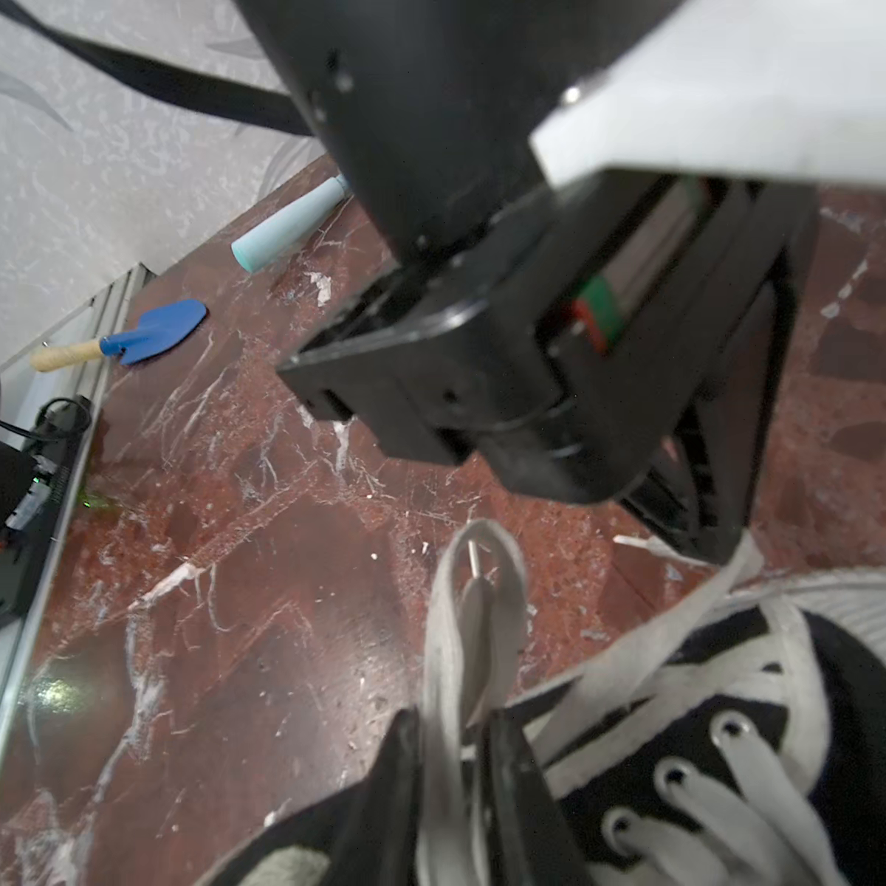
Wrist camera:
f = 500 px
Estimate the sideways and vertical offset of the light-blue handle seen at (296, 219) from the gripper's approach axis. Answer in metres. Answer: left 0.119 m; up 0.059 m
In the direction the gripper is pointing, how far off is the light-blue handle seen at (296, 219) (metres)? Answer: 0.383 m
